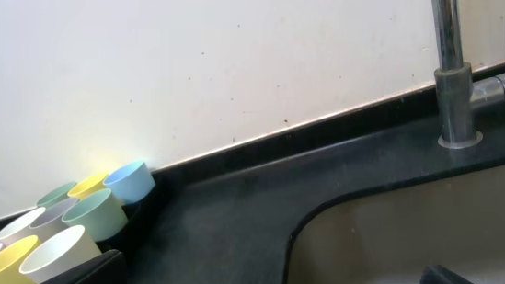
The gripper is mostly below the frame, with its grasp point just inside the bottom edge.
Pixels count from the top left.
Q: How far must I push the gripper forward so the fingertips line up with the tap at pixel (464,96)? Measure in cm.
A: 26.9 cm
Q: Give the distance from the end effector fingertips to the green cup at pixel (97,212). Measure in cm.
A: 41.5 cm
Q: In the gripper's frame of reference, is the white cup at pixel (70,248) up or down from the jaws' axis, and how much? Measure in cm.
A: 16.9 cm down
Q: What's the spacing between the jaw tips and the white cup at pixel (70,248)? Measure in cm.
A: 34.6 cm
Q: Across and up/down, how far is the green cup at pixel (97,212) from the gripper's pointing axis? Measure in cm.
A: 25.6 cm left; 18.2 cm down
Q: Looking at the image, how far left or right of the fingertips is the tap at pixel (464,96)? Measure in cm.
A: 21.1 cm right
